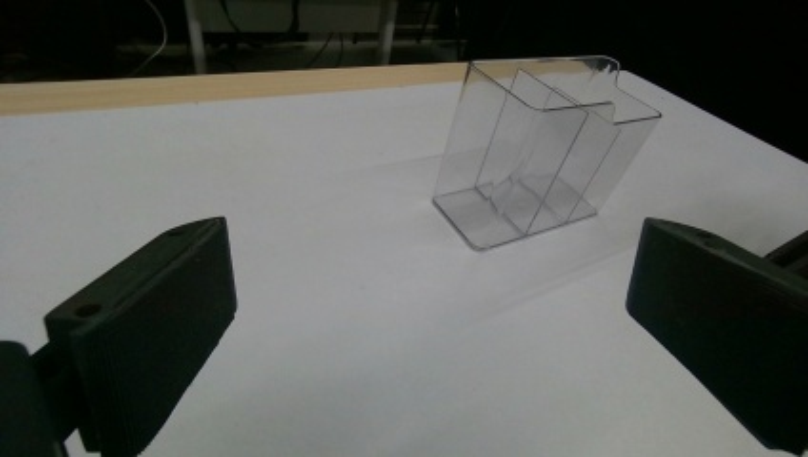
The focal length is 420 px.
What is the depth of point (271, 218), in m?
0.261
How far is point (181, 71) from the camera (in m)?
1.640
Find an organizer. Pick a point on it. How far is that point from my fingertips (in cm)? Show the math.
Where the fingertips would meet: at (439, 256), depth ≈ 11.4 cm
Organizer: at (551, 130), depth ≈ 21.5 cm
Ahead = object depth - fingertip depth = 21.5 - 11.4 = 10.1 cm
Right of the fingertips ≈ 6.7 cm
Down from the fingertips ≈ -5.9 cm
Total distance = √(ahead² + right² + down²) = √(10.1² + 6.7² + (-5.9)²) = 13.5 cm
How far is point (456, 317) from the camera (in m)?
0.228
